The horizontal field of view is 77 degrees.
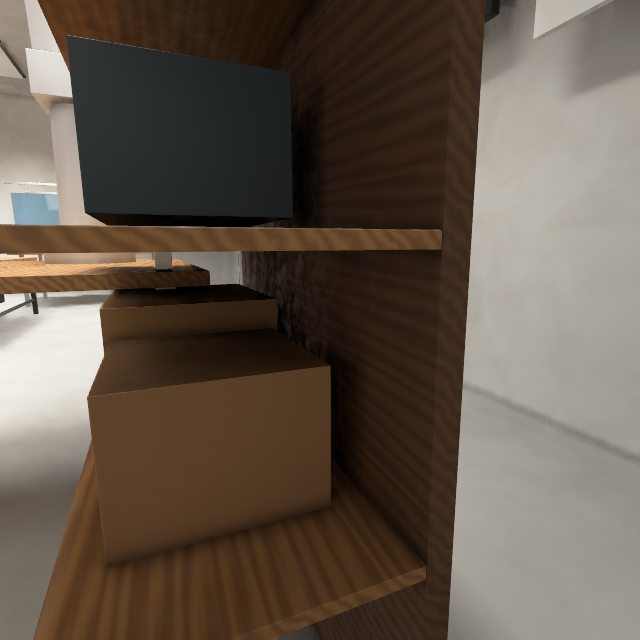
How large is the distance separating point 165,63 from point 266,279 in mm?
573

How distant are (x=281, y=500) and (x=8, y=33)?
287.47 inches

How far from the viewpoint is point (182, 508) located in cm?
51.4

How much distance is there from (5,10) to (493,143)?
5.918 metres

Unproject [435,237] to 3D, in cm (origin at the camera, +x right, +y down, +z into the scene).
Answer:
(12.0, -8.5, 41.6)

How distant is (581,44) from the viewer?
170.1cm

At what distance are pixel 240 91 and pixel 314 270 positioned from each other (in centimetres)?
31.1

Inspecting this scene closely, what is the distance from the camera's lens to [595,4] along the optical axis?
1.447 meters

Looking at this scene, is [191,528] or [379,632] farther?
[379,632]

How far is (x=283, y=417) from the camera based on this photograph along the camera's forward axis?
21.59 inches

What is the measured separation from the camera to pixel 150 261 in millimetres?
1597

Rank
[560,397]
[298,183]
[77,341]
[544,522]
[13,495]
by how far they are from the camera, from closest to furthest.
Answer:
[298,183] < [544,522] < [13,495] < [560,397] < [77,341]

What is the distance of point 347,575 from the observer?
1.564 feet

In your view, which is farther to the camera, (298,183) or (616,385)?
(616,385)

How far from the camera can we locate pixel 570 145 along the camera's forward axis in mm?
1777

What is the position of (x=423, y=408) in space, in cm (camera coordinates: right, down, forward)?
(12.2, 10.4, 47.3)

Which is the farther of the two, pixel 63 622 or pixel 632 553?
pixel 632 553

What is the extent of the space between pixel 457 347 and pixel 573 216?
1.724 meters

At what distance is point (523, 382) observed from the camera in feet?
6.889

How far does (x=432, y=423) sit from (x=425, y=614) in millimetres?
254

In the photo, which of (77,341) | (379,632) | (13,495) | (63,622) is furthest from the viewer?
(77,341)

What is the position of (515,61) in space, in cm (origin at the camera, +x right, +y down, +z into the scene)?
(97.2, -128.5, 200.0)

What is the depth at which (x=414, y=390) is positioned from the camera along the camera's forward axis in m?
0.487
